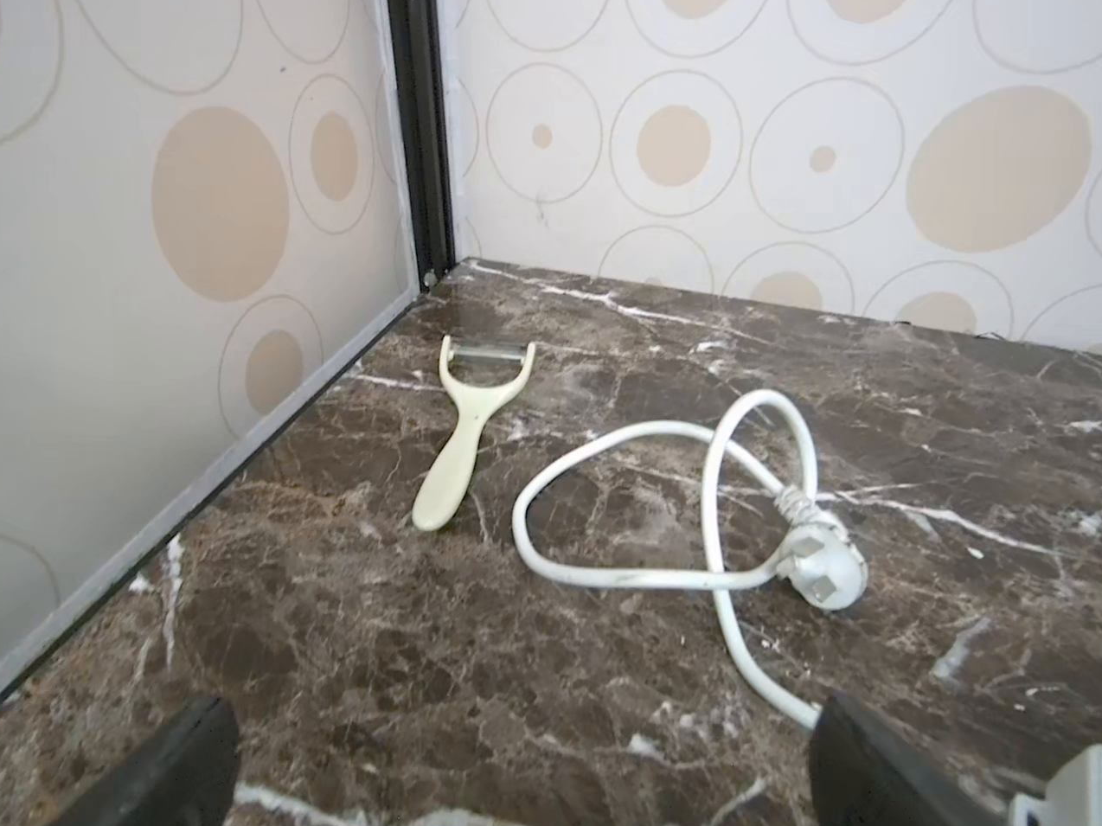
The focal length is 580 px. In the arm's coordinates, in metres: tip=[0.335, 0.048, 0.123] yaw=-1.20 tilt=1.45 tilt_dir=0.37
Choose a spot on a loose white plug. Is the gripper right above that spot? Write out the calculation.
Loose white plug: pixel (825, 573)
Spot straight below the gripper: below the picture
Gap right in the picture ≈ 0.127 m
Gap up in the picture ≈ 0.108 m
Picture right, in the arm's axes = (cos(yaw), sin(yaw)) = (cos(-1.20), sin(-1.20)) = (0.362, -0.932)
Picture up, in the arm's axes = (-sin(yaw), cos(yaw)) = (0.932, 0.362)
Move = gap right × picture right + gap up × picture up = 0.127 × (0.362, -0.932) + 0.108 × (0.932, 0.362) = (0.147, -0.079) m
New position = tip + move = (0.335, 0.048) + (0.147, -0.079) = (0.482, -0.031) m
Length of the move = √(0.147² + (-0.079)²) = 0.167 m
Lined up (within 0.02 m)? 0.167 ≥ 0.02, so no
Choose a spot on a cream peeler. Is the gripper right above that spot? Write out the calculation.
Cream peeler: pixel (462, 437)
Spot straight below the gripper: below the picture
Gap right in the picture ≈ -0.028 m
Gap up in the picture ≈ 0.209 m
Picture right, in the arm's axes = (cos(yaw), sin(yaw)) = (cos(-1.20), sin(-1.20)) = (0.362, -0.932)
Picture up, in the arm's axes = (-sin(yaw), cos(yaw)) = (0.932, 0.362)
Move = gap right × picture right + gap up × picture up = -0.028 × (0.362, -0.932) + 0.209 × (0.932, 0.362) = (0.185, 0.102) m
New position = tip + move = (0.335, 0.048) + (0.185, 0.102) = (0.520, 0.150) m
Length of the move = √(0.185² + 0.102²) = 0.211 m
Lined up (within 0.02 m)? 0.211 ≥ 0.02, so no
